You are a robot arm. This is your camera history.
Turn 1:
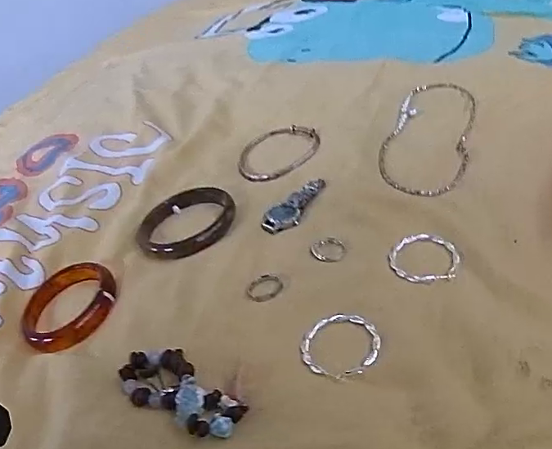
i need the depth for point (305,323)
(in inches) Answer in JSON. {"answer_in": 10.2}
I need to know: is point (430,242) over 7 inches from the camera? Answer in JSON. {"answer": true}
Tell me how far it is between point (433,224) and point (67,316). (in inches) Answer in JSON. {"answer_in": 9.5}
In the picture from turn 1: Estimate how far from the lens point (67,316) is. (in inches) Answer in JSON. {"answer_in": 12.3}
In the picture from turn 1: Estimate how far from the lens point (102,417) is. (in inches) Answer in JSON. {"answer_in": 9.4}
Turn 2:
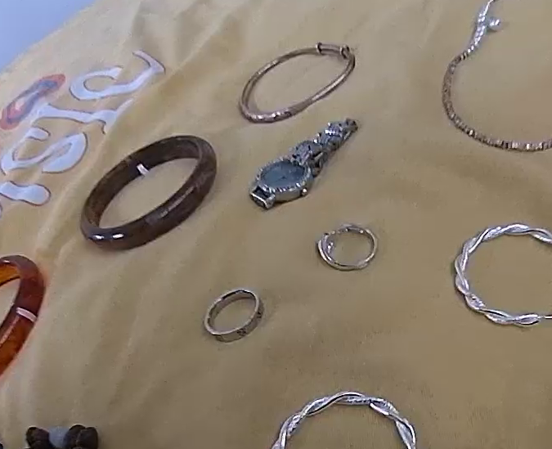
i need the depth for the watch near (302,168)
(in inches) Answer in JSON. {"answer_in": 8.3}
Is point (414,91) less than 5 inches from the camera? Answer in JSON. {"answer": false}
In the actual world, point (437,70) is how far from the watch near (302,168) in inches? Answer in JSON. {"answer_in": 3.5}
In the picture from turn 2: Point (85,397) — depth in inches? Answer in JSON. {"answer_in": 6.4}
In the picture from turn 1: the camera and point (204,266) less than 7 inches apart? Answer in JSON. {"answer": false}
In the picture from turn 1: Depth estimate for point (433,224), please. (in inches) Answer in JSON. {"answer_in": 11.7}
